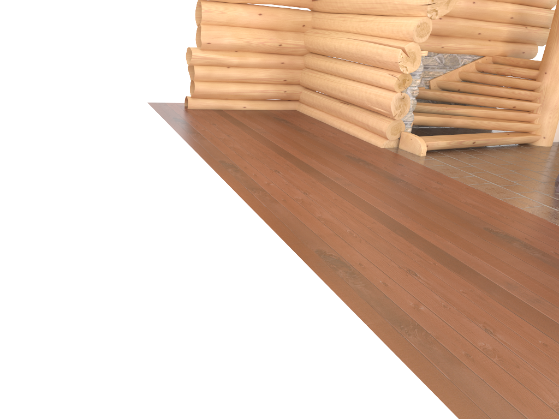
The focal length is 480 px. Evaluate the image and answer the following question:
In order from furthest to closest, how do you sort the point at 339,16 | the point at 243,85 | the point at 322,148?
1. the point at 243,85
2. the point at 339,16
3. the point at 322,148

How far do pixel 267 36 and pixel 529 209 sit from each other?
234 inches

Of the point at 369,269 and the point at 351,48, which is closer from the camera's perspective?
the point at 369,269

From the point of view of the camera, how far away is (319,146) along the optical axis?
294 inches

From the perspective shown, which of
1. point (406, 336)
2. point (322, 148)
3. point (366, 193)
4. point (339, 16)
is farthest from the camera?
point (339, 16)

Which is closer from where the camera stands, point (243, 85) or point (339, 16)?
point (339, 16)

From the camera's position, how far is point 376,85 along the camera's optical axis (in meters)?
7.86

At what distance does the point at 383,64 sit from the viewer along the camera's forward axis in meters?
7.57

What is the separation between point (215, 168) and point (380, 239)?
2.43 metres

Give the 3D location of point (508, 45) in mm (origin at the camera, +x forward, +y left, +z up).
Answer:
(9552, -4519, 3248)

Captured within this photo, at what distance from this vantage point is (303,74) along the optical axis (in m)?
9.94

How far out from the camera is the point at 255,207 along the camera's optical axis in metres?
4.89

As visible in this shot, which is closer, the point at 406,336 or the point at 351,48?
the point at 406,336

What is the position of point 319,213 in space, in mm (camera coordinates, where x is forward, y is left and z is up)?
(4897, -406, -36)

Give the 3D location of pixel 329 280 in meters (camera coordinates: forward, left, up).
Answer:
(3.65, -0.38, -0.53)

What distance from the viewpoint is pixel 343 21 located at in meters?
8.68

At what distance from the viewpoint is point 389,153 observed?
7438 millimetres

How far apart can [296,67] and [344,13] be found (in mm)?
1553

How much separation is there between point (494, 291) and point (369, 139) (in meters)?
4.64

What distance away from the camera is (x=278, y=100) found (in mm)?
10144

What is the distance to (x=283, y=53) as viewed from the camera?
9.73 metres

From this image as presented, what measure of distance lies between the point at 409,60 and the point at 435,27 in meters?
1.95

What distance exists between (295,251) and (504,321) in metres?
1.63
